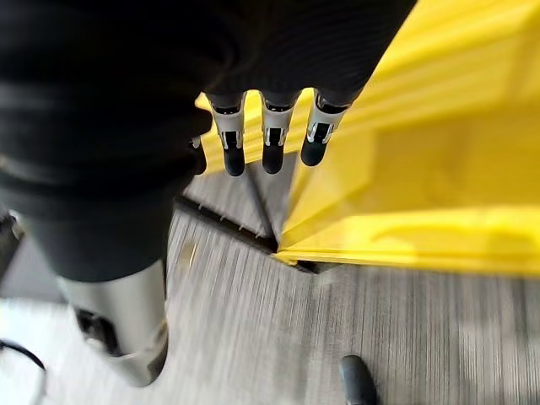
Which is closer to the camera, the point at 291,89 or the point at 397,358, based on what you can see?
the point at 291,89

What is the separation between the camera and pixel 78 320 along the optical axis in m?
0.065

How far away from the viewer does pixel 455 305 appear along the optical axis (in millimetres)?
591

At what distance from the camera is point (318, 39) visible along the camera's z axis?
6.5 centimetres

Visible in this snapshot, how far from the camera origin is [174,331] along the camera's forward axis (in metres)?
0.979

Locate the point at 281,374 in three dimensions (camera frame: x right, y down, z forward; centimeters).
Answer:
(6.8, 44.7, 75.2)

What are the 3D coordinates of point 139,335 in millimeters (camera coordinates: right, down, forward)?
(-31, 32, 71)

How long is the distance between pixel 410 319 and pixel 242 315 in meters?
0.481

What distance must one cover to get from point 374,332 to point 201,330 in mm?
560

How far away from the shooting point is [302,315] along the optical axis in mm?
772

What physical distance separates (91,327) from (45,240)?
27mm

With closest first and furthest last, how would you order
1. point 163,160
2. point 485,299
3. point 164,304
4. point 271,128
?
point 163,160 < point 164,304 < point 271,128 < point 485,299

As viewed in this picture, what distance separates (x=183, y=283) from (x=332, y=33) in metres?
1.054

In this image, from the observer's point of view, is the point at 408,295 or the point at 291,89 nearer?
the point at 291,89

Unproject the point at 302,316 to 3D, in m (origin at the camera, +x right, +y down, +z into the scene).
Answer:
(0.131, 0.293, 0.771)

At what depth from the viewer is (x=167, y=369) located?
0.933 meters

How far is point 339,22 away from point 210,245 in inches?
39.20

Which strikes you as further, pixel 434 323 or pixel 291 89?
pixel 434 323

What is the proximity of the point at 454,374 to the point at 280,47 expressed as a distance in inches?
29.28

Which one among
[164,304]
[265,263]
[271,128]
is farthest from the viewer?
[265,263]

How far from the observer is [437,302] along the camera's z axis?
1.998 ft

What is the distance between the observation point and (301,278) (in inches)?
31.87

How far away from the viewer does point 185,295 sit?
3.297 ft
